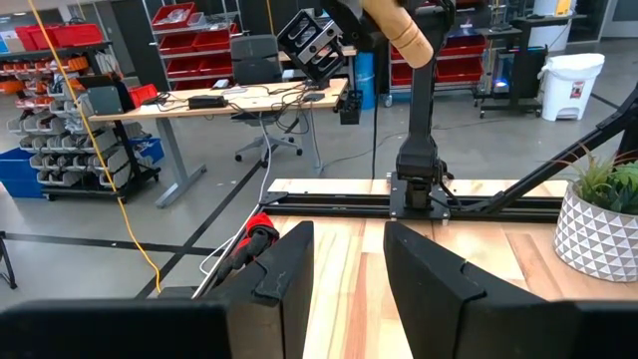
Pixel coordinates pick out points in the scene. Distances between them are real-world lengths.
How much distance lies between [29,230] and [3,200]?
0.88 metres

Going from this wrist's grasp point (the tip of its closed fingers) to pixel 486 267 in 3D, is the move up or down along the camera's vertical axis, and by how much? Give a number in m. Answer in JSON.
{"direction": "down", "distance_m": 0.131}

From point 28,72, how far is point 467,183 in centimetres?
313.1

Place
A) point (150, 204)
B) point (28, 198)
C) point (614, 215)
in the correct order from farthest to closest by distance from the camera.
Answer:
point (28, 198)
point (150, 204)
point (614, 215)

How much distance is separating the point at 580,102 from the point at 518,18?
110.1 cm

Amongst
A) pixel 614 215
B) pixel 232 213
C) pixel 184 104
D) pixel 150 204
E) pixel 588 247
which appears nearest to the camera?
pixel 614 215

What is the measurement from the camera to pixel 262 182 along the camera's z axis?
283.9cm

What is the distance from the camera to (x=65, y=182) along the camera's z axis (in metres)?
2.80

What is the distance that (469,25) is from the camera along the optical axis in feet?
12.20

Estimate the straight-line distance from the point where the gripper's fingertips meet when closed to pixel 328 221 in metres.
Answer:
0.64

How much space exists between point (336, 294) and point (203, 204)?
7.513ft

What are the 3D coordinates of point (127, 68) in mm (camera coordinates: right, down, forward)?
(-3108, -1823, 5106)

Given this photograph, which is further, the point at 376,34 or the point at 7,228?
the point at 7,228

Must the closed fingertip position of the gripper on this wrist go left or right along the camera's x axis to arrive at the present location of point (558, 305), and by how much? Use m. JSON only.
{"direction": "right", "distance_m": 0.018}

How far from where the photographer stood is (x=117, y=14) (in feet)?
15.51

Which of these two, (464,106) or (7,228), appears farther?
(464,106)

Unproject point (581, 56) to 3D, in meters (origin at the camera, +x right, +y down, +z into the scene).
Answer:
(2.585, -1.253, 3.171)

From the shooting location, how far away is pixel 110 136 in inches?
102.28

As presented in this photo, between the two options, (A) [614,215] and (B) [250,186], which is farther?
(B) [250,186]

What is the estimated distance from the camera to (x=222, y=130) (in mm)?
4259

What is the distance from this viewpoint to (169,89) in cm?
500.3

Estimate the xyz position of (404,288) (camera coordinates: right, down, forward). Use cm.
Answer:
(2.2, 2.9, 8.7)

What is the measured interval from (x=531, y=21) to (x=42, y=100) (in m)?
4.54

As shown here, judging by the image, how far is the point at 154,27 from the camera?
15.111 feet

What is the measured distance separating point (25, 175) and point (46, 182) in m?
0.23

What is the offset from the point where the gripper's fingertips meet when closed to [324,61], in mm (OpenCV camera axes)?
(-8, -128, 181)

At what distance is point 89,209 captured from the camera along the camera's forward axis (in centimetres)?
271.2
